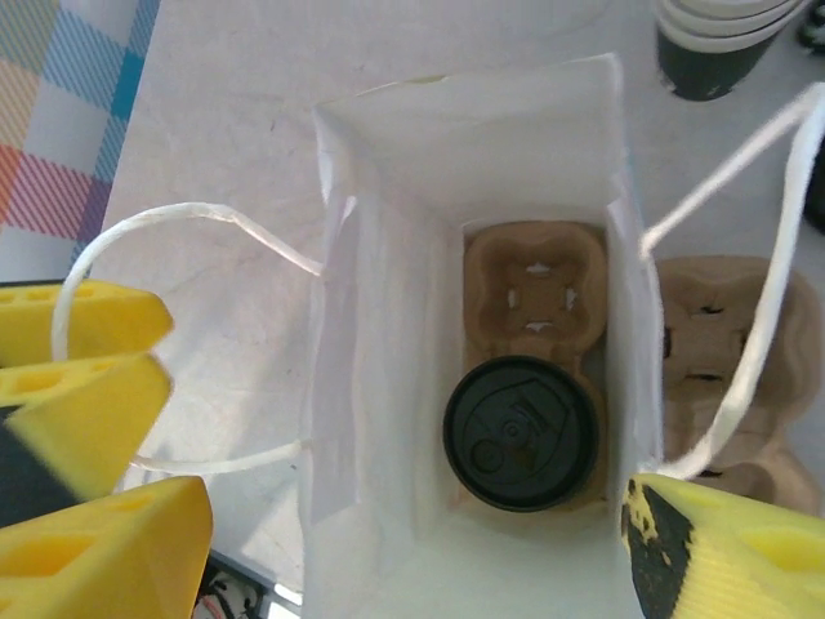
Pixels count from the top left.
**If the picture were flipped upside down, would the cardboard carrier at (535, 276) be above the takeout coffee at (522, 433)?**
No.

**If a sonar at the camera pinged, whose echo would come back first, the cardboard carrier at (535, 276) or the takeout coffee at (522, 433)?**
The takeout coffee.

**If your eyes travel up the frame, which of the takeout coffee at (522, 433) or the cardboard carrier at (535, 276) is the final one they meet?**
The cardboard carrier.

